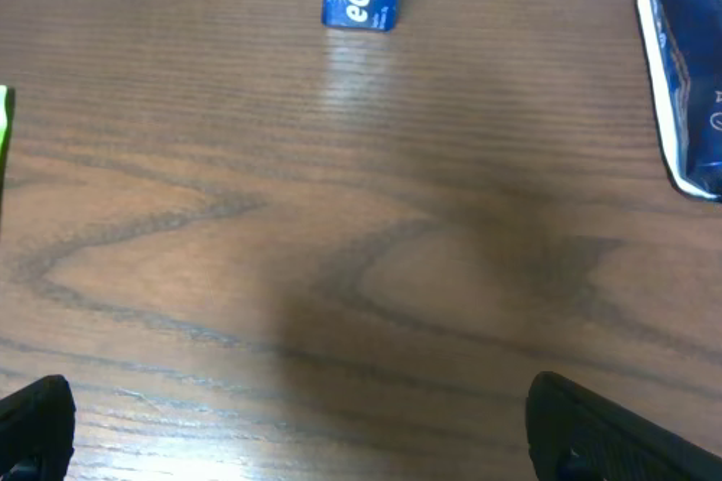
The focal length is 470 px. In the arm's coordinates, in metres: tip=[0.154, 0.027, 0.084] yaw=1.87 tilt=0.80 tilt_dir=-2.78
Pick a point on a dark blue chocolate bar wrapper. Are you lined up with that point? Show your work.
Dark blue chocolate bar wrapper: pixel (693, 29)
Spot straight below the gripper: (308, 415)
Error right in the image ~ 0.178 m
Error up in the image ~ 0.167 m
Image right, in the arm's axes = (cos(yaw), sin(yaw)) = (cos(1.87), sin(1.87)) = (-0.295, 0.956)
Image up, in the arm's axes = (-sin(yaw), cos(yaw)) = (-0.956, -0.295)
Move = error right * image right + error up * image up = 0.178 * (-0.295, 0.956) + 0.167 * (-0.956, -0.295) = (-0.212, 0.121) m
Goal = tip + move = (0.154, 0.027) + (-0.212, 0.121) = (-0.058, 0.148) m
Length of the move = sqrt((-0.212)**2 + 0.121**2) = 0.244 m
Lined up (within 0.02 m)? 0.244 >= 0.02, so no
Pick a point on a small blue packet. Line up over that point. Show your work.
Small blue packet: pixel (363, 15)
Spot straight below the gripper: (308, 415)
Error right in the image ~ 0.029 m
Error up in the image ~ 0.190 m
Image right, in the arm's axes = (cos(yaw), sin(yaw)) = (cos(1.87), sin(1.87)) = (-0.295, 0.956)
Image up, in the arm's axes = (-sin(yaw), cos(yaw)) = (-0.956, -0.295)
Move = error right * image right + error up * image up = 0.029 * (-0.295, 0.956) + 0.190 * (-0.956, -0.295) = (-0.190, -0.028) m
Goal = tip + move = (0.154, 0.027) + (-0.190, -0.028) = (-0.036, -0.001) m
Length of the move = sqrt((-0.190)**2 + (-0.028)**2) = 0.192 m
Lined up before moving (within 0.02 m)? 0.192 >= 0.02, so no
